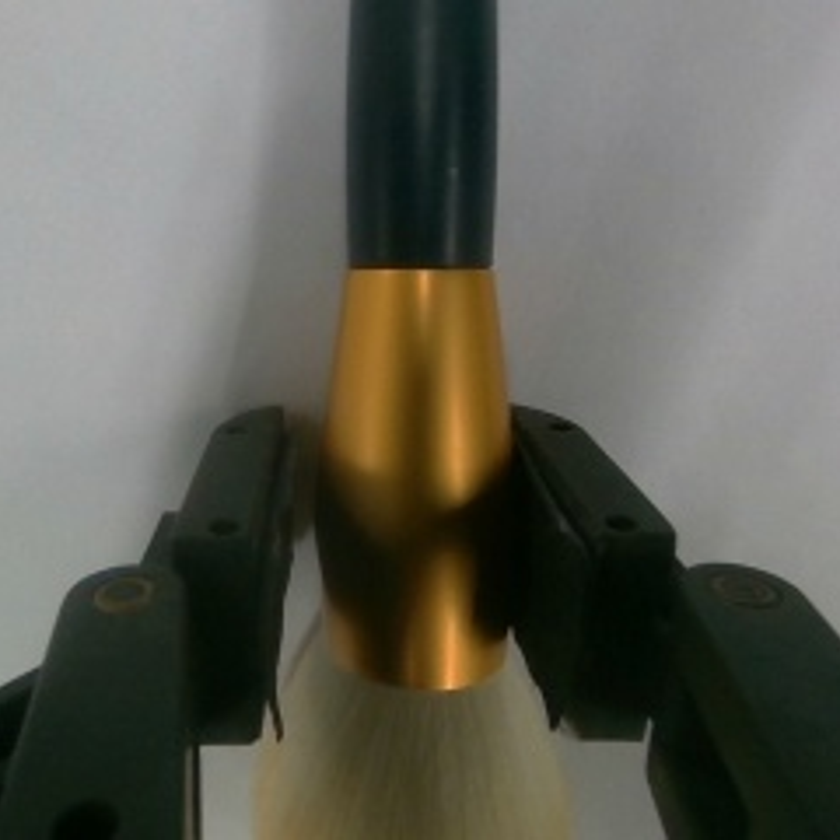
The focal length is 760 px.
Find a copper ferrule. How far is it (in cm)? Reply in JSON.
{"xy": [414, 456], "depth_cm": 7.5}
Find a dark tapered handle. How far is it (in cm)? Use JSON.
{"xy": [425, 54], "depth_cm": 7.1}
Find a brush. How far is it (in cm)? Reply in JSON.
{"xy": [414, 754], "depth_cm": 7.5}
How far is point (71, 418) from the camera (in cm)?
10.5
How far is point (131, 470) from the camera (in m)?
0.108
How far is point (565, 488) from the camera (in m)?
0.075
